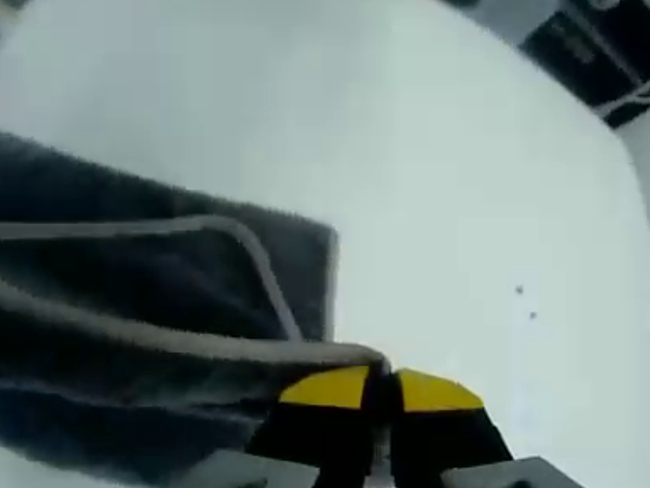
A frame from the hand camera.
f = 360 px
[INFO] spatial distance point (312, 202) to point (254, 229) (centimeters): 5
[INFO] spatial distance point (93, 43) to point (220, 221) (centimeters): 20
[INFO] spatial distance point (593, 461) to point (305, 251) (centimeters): 45
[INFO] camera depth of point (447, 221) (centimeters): 32
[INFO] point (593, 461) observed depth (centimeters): 30
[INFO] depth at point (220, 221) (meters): 0.23
